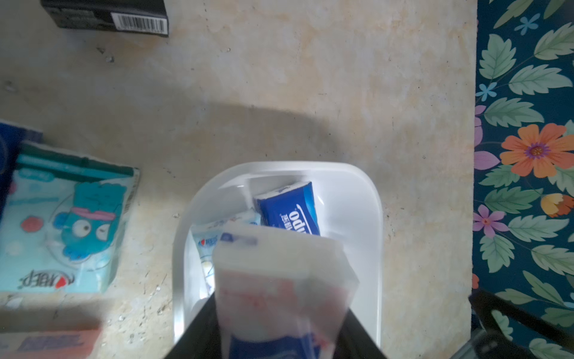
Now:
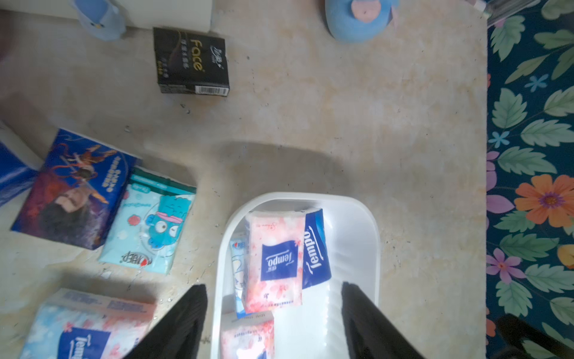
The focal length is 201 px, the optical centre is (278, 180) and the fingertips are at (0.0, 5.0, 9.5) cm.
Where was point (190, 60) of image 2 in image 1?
out of view
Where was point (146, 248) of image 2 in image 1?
[60, 262]
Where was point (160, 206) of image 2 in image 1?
[75, 198]
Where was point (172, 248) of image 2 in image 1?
[105, 255]
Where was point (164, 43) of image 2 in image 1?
out of view
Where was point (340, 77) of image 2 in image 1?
[321, 14]
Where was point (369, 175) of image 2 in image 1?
[359, 138]
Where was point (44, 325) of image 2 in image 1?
out of view
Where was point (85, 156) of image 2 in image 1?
out of view
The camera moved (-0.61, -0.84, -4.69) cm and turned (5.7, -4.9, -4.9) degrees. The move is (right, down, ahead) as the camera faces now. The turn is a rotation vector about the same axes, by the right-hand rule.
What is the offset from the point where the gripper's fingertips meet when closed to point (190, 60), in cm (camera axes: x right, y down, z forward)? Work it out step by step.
Match in image 1: out of view, so can't triangulate
Depth ~ 18.0 cm
Right of the camera ~ -7.9 cm
Down from the camera ~ -10.1 cm
Offset = (right, down, depth) - fingertips = (-7.9, -10.1, 18.0) - (0.0, 5.0, 9.5) = (-7.9, -15.1, 8.5) cm
Would closing now pinch that exact spot? no
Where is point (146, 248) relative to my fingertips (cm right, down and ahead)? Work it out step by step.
Match in image 1: (60, 262)
Lens distortion: small
Corrected for the turn = (60, 262) rotated by (-5.7, 4.9, 4.9) degrees = (80, 260)
Disparity in x = 80 - 146 = -66 px
Pixels from centre = 80 - 278 = -198 px
Depth = (focal length * move right - pixels from centre * move ahead) / disparity = (201 * (-0.61) - (-198) * (-4.69)) / (-66) = (-122.61 - 928.62) / (-66) = -1051.23 / (-66) = 15.9 cm
Right of the camera ~ -10.5 cm
Down from the camera ~ 5.0 cm
Offset = (right, down, depth) - fingertips = (-10.5, 5.0, 15.9) - (0.0, 5.0, 9.5) = (-10.5, 0.0, 6.4) cm
Would closing now pinch that exact spot? no
